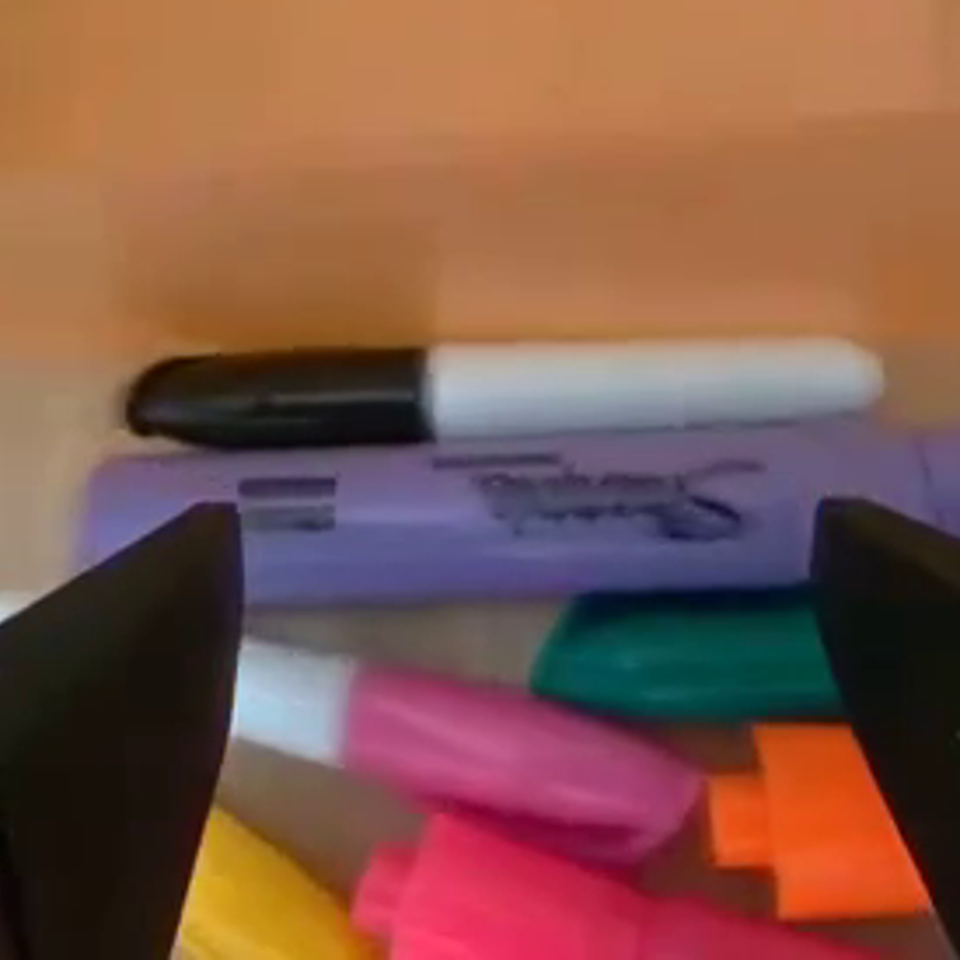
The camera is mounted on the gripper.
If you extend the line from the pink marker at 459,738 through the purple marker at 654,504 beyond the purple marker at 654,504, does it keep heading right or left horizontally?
right
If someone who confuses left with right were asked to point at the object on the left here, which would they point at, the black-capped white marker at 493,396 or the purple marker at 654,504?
the purple marker
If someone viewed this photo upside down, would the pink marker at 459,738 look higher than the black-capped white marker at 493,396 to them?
yes
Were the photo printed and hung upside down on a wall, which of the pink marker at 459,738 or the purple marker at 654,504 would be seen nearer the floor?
the purple marker
